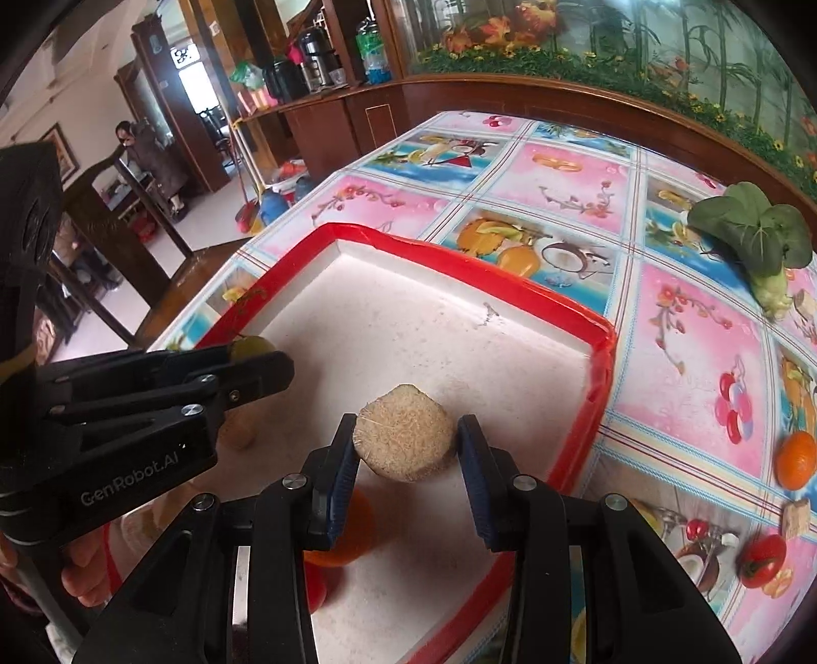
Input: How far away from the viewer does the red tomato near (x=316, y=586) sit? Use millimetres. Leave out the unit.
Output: 91
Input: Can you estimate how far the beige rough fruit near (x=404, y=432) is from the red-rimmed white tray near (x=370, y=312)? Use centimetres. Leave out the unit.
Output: 10.0
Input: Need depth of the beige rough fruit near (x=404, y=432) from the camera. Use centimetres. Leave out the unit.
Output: 10.3
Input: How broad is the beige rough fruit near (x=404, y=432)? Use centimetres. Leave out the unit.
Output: 3.2
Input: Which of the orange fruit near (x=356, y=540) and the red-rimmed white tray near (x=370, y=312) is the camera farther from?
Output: red-rimmed white tray
